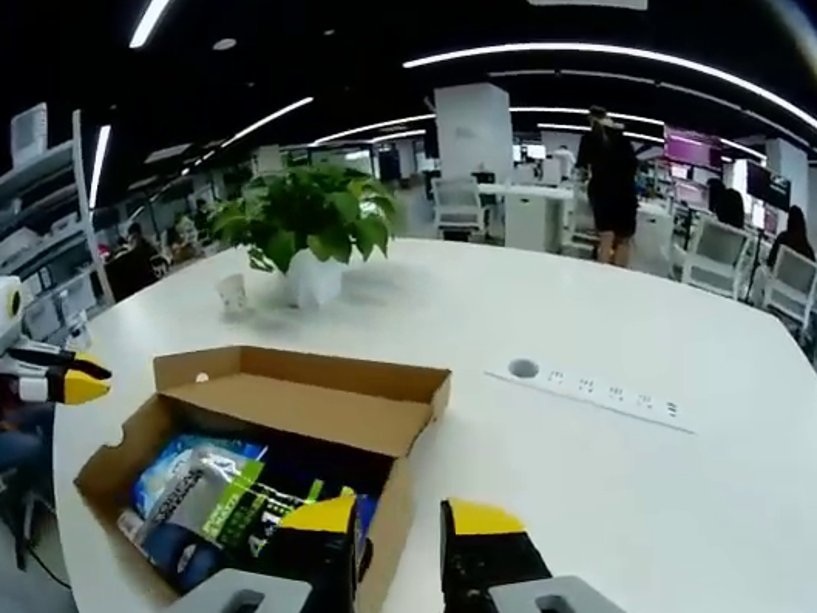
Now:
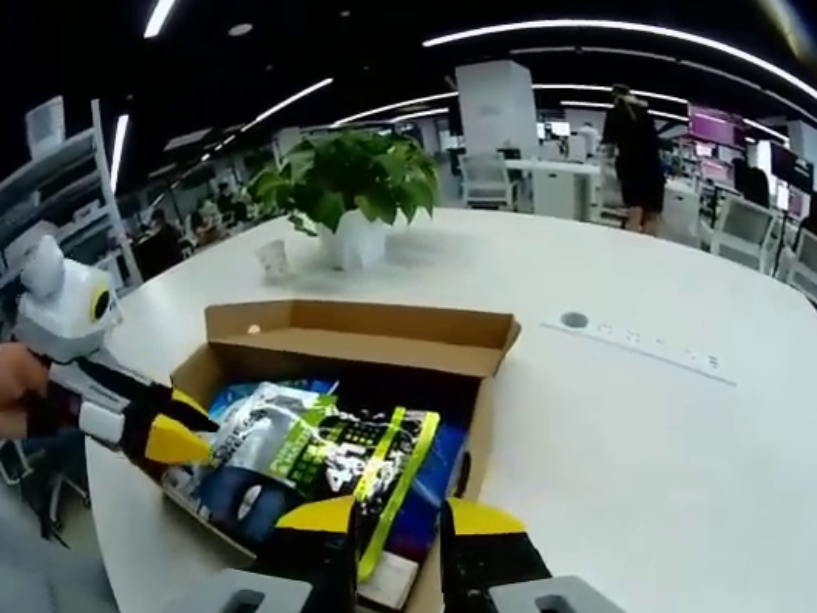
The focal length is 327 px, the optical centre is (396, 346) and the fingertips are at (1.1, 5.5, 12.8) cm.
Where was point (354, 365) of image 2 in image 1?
[279, 432]
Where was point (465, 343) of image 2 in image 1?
[401, 398]
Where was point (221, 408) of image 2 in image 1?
[170, 457]
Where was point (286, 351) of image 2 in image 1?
[222, 413]
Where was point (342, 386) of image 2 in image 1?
[270, 452]
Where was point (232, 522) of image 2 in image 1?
[173, 574]
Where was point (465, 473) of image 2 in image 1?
[366, 561]
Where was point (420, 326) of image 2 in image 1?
[359, 379]
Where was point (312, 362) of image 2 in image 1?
[244, 425]
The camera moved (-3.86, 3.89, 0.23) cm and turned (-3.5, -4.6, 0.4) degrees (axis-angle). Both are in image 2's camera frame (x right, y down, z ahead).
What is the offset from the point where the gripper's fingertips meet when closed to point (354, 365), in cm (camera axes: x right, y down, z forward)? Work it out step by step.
Match in image 1: (279, 432)
Lens distortion: too large to triangulate
Estimated depth ~ 24.5 cm
Right of the camera = (x - centre x) * depth / focal length = (354 - 396) * 24.5 / 327 = -3.1 cm
Down from the camera = (y - centre y) * depth / focal length = (365 - 346) * 24.5 / 327 = 1.4 cm
Offset = (right, down, depth) - fingertips = (-3.1, 1.4, 24.5) - (1.1, 5.5, 12.8) = (-4.2, -4.1, 11.7) cm
Between the fingers? no
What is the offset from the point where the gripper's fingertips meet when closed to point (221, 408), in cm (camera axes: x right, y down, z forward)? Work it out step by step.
Match in image 1: (170, 457)
Lens distortion: too large to triangulate
Estimated depth ~ 30.5 cm
Right of the camera ~ -18.4 cm
Down from the camera ~ 6.5 cm
Offset = (right, down, depth) - fingertips = (-18.4, 6.5, 30.5) - (1.1, 5.5, 12.8) = (-19.5, 1.0, 17.7) cm
Between the fingers? no
